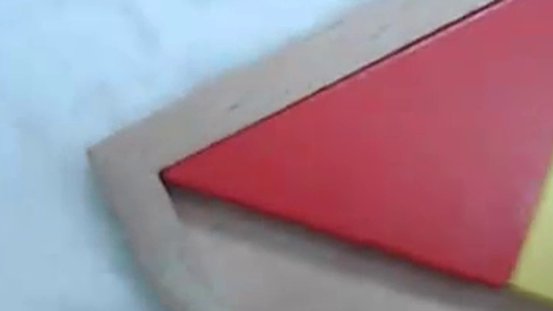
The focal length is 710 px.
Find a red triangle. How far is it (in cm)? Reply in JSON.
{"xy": [416, 158], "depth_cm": 13.5}
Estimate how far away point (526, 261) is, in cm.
13.8
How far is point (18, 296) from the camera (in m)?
0.137
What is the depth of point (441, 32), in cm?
13.4
